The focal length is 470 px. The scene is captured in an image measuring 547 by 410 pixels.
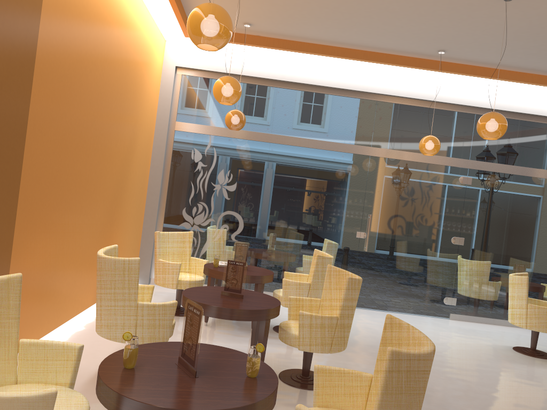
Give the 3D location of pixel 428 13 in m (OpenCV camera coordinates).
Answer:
(1.83, -2.27, 5.60)

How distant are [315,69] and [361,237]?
281 centimetres

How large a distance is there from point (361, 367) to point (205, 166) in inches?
162

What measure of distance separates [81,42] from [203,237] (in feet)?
12.9

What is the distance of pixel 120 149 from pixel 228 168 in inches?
83.6

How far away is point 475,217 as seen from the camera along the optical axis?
306 inches

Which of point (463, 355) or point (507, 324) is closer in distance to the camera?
point (463, 355)

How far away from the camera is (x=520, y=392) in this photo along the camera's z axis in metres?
4.66

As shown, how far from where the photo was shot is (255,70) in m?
7.54

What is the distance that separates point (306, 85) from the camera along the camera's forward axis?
7647 millimetres

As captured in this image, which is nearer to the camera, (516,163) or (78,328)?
(78,328)

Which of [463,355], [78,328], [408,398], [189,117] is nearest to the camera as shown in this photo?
[408,398]

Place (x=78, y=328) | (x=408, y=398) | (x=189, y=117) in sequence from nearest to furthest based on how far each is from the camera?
(x=408, y=398), (x=78, y=328), (x=189, y=117)

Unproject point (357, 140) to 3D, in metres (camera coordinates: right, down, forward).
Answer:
(1.36, -1.05, 7.69)

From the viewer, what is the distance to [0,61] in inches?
120

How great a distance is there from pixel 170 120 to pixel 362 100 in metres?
3.12

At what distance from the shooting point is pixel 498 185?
306 inches

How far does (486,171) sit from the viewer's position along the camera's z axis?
25.5 ft

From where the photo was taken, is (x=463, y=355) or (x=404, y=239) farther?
(x=404, y=239)

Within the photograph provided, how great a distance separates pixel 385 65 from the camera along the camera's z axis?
7376 mm

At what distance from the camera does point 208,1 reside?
19.9ft

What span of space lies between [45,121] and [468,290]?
266 inches

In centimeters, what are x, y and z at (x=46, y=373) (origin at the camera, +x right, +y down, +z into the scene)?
(-119, 88, 249)
